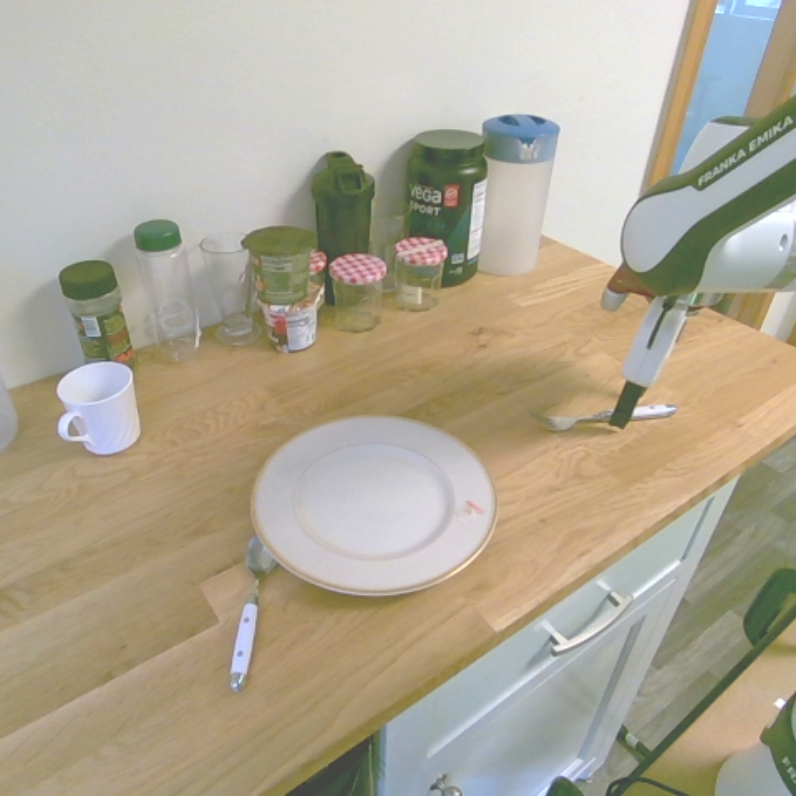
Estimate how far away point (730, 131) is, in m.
0.584
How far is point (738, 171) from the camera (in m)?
0.472
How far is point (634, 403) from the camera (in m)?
0.749
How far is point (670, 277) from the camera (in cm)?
54.5
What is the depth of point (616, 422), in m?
0.782
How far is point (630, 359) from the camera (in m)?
0.677
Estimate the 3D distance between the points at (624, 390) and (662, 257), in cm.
23.7
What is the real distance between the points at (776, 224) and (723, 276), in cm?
5.4
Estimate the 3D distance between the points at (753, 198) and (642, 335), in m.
0.215
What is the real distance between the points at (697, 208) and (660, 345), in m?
0.181
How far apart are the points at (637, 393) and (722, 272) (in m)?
0.220
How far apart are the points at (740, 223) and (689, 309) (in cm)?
22.2
